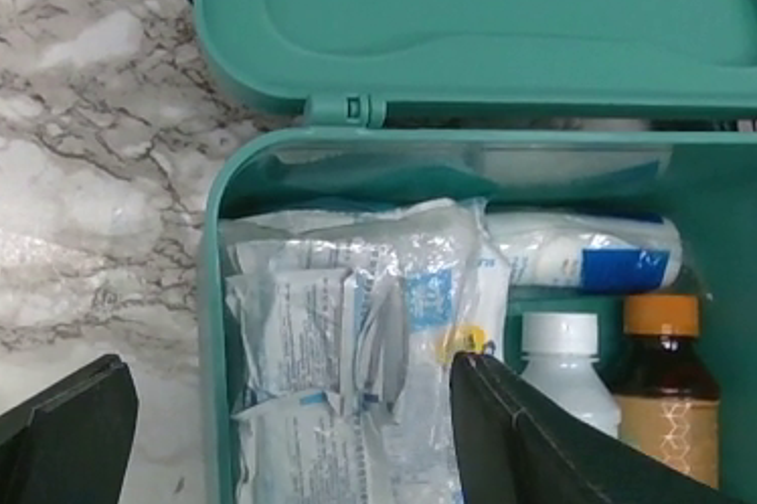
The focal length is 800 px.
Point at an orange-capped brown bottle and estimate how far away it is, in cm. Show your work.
Position in the image: (666, 391)
Endpoints: (610, 388), (719, 391)
Apparent size = √((719 - 610)² + (391 - 388)²) = 109 px
Actual size ≈ 4.1 cm
Distance from the camera = focal length × actual size / apparent size = 800 × 4.1 / 109 = 30.1 cm
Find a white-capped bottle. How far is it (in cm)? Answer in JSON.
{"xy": [561, 341], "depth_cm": 30.0}
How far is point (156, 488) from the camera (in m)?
0.301
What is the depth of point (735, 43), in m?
0.265
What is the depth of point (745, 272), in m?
0.299
